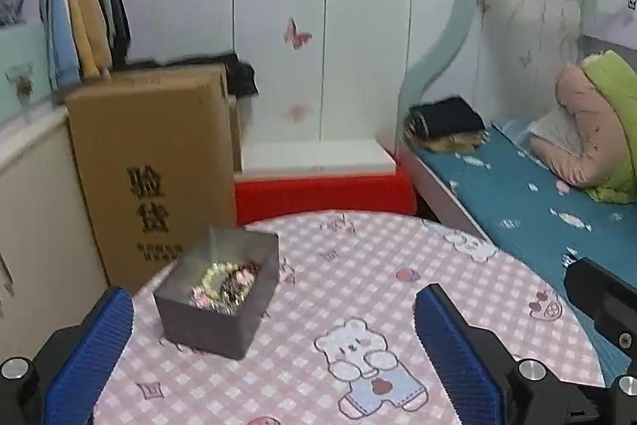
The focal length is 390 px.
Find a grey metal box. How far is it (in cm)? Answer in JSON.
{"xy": [216, 333], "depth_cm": 36.0}
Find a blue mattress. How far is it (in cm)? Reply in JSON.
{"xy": [549, 224], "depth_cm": 105.0}
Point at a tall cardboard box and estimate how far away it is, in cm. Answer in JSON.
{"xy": [149, 136], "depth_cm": 102.8}
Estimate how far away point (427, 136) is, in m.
1.554
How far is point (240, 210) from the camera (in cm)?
155.5
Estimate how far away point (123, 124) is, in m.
1.008
